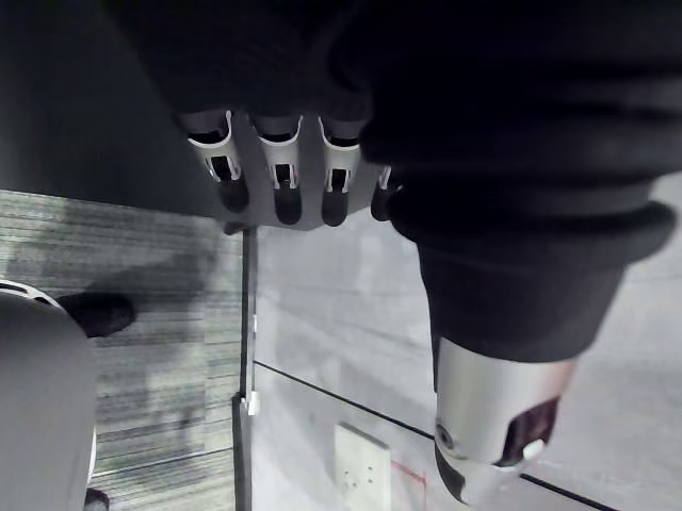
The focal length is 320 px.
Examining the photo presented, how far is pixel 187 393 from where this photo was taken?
59.4cm

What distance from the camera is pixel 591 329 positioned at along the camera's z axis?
0.05m

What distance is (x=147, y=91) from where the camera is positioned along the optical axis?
0.15 meters

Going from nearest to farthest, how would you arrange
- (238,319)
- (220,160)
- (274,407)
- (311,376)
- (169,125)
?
(220,160)
(169,125)
(311,376)
(274,407)
(238,319)

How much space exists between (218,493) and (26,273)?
0.51 m

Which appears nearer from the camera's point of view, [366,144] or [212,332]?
[366,144]

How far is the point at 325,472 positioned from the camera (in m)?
0.41

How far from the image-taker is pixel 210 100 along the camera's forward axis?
0.234 ft

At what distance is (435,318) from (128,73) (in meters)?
0.17

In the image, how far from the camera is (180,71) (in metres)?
0.06

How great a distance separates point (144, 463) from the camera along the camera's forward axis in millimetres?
549

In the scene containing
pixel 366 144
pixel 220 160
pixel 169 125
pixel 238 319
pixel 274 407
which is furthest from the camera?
pixel 238 319

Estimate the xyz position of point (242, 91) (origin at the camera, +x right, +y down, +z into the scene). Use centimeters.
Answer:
(-2.1, -3.4, 6.4)

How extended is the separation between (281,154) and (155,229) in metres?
0.57

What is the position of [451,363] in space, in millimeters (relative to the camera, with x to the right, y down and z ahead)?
(19, 19, 61)

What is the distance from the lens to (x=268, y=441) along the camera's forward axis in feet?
1.87

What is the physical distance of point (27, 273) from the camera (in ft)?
1.58

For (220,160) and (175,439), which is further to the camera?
(175,439)

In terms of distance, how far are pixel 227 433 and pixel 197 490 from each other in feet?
0.34

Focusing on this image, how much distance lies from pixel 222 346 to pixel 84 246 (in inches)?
11.29

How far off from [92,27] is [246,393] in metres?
0.63

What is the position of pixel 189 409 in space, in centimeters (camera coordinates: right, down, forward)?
(-29.9, 27.0, 59.4)

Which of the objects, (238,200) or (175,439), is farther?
(175,439)
